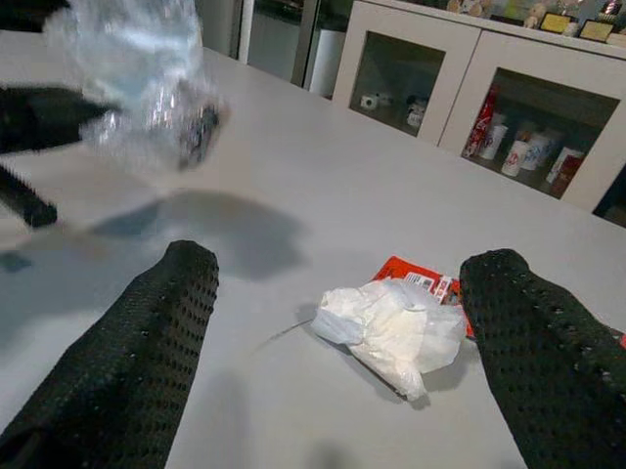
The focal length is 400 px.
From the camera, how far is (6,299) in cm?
19.5

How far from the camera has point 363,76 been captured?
3.487 ft

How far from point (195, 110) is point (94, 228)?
0.388 ft

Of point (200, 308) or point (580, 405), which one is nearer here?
point (580, 405)

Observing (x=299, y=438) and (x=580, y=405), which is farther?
(x=299, y=438)

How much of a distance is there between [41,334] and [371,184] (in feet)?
1.013

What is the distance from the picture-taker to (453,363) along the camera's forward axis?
21.8cm

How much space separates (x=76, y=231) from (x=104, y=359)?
0.743 ft

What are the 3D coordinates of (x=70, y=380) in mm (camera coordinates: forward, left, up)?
(56, 34, -21)

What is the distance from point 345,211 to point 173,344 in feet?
0.923

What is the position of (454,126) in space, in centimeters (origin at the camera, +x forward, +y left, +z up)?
(91.3, -32.8, 24.8)

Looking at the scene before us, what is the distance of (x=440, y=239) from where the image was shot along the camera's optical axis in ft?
1.099

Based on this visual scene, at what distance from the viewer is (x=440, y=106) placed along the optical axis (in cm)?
92.1

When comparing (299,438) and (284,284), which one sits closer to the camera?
(299,438)

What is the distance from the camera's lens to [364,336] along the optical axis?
199 mm

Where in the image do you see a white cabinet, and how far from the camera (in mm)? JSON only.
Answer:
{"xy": [461, 88], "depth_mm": 881}

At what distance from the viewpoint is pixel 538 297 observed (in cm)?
7.2

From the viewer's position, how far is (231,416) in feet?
0.548

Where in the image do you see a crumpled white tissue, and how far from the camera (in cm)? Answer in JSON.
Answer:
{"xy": [390, 327], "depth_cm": 19.8}
